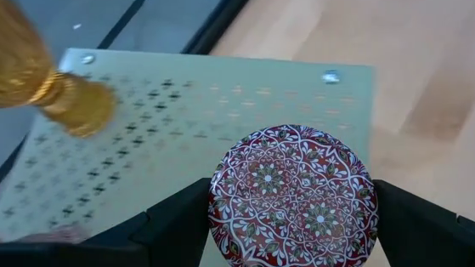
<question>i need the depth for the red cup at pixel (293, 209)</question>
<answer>approximately 9.5 cm</answer>
